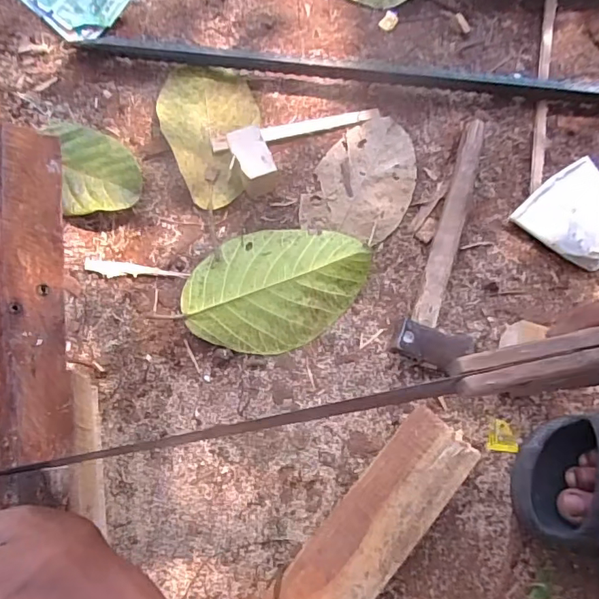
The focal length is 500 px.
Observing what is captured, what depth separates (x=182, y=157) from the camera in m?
0.510

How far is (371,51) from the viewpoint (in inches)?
23.34

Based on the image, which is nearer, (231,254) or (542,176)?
(231,254)

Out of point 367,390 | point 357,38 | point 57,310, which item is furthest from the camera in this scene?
point 357,38

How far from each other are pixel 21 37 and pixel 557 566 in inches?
29.92

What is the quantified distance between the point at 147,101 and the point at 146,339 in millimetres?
266

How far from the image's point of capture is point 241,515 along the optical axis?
432 mm

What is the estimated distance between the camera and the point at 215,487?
0.436 meters

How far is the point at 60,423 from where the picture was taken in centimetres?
31.3

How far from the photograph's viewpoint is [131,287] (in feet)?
1.572

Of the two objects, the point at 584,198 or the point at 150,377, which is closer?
the point at 150,377

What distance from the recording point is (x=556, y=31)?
628 mm

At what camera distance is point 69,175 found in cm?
49.1

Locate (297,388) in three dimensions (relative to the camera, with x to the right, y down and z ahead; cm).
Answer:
(-0.4, 8.5, 47.2)

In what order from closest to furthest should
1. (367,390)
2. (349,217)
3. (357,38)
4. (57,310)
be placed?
(57,310)
(367,390)
(349,217)
(357,38)

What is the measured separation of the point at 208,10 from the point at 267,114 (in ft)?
0.499

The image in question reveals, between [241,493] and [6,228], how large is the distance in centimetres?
29.5

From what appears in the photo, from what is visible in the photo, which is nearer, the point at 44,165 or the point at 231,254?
the point at 44,165

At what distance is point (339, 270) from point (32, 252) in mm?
278

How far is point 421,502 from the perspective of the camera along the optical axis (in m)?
0.424

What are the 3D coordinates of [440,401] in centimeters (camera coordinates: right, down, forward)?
(12.9, 9.8, 48.7)

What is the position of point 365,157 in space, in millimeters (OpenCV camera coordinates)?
(65, -149, 549)

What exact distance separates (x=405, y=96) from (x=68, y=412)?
1.579 feet
